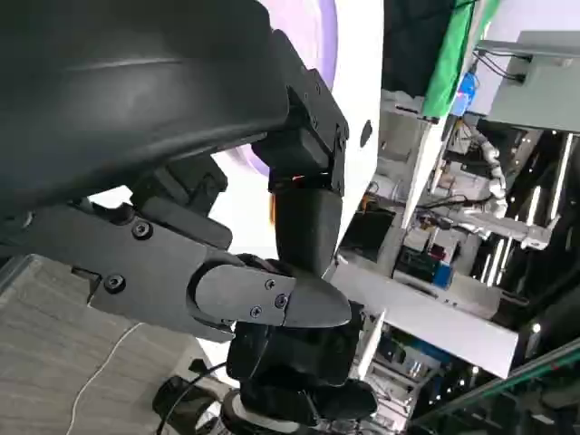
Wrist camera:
pixel x=538, y=347 distance to camera	4.11 meters.
farther from camera (pixel x=105, y=329 vs pixel x=137, y=372)	Pixel x=137, y=372.
pixel x=153, y=350 z-depth	1.52 meters.
depth excess of pixel x=500, y=358 over pixel x=252, y=204	2.41 meters.
lens-to-pixel x=499, y=346 distance	2.84 meters.
range pixel x=538, y=347 to pixel x=153, y=350	4.41 meters.
true distance pixel x=137, y=372 to pixel x=105, y=329	0.35 meters.
pixel x=252, y=204 → pixel x=499, y=346 length	3.15 meters.
